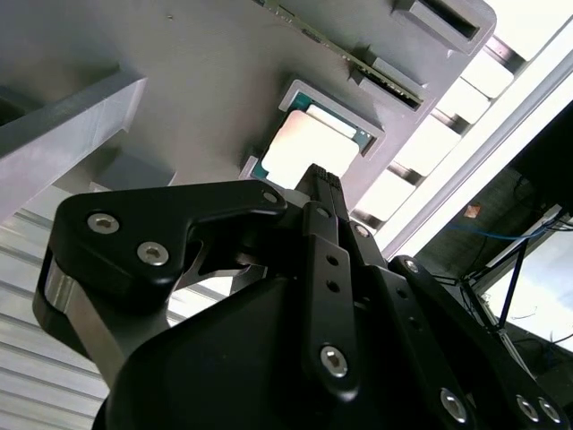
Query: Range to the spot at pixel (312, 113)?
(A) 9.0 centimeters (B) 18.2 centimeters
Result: (B)
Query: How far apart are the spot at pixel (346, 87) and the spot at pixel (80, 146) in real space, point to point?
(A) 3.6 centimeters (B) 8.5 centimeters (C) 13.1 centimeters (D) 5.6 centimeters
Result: (C)
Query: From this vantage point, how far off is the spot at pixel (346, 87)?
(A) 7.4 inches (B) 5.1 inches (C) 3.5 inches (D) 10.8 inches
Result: (A)
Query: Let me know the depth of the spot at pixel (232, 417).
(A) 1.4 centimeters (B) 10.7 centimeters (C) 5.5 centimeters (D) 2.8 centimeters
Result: (C)
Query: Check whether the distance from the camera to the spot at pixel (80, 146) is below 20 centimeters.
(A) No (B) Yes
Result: (B)
